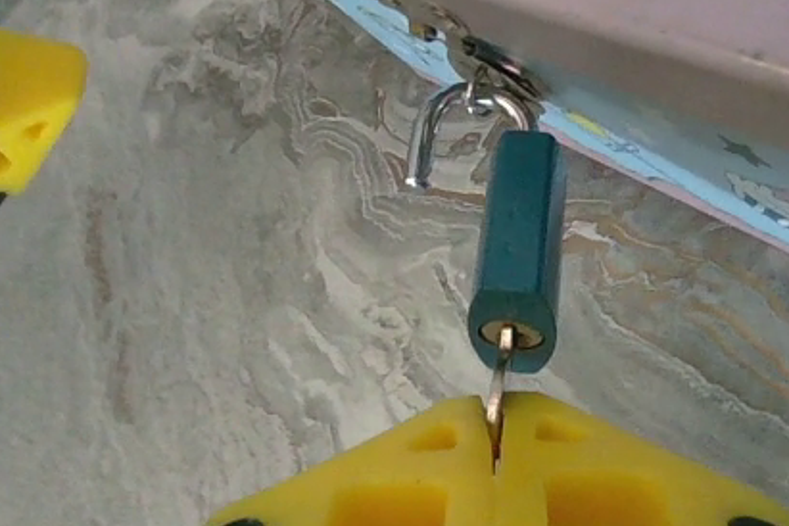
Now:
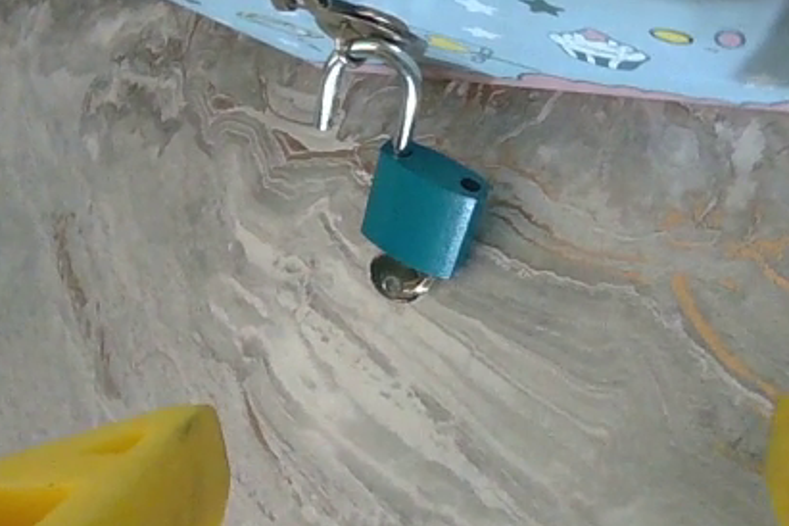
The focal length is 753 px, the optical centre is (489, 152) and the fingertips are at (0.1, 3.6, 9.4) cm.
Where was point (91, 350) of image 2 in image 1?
[106, 357]
